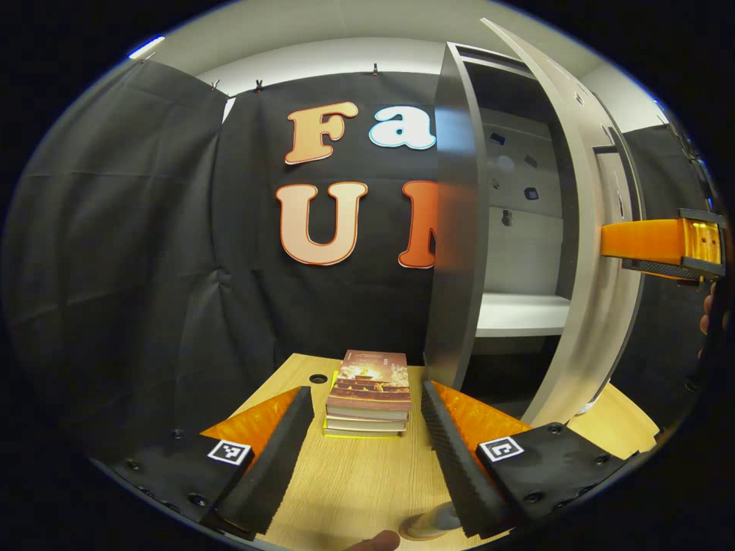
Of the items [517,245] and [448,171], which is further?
[517,245]

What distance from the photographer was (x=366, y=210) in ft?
2.619

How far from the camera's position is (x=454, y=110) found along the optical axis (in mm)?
352

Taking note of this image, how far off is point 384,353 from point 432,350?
174 mm

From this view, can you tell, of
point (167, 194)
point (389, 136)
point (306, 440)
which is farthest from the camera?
point (389, 136)

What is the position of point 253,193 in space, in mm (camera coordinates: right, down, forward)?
(-442, -364, 835)

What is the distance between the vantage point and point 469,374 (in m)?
0.509

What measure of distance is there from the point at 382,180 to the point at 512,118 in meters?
0.534

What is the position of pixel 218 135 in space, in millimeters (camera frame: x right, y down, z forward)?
(-640, -696, 748)

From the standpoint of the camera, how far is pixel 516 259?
592 mm

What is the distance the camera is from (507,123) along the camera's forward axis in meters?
0.534

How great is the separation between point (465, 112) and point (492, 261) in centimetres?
44.4

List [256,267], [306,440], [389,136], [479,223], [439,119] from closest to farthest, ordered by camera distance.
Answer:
[479,223] < [306,440] < [439,119] < [389,136] < [256,267]

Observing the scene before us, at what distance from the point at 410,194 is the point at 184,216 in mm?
804

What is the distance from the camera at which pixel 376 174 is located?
0.784m

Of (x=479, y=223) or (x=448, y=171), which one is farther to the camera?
(x=448, y=171)

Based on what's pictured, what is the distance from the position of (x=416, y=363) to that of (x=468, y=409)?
797 millimetres

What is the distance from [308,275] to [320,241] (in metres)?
0.142

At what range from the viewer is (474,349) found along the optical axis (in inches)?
23.37

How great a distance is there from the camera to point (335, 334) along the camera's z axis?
2.863 feet

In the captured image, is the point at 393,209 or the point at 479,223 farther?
the point at 393,209

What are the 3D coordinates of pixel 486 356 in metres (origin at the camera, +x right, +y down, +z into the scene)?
(0.331, 0.252, 0.587)

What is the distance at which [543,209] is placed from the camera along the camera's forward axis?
0.562 metres
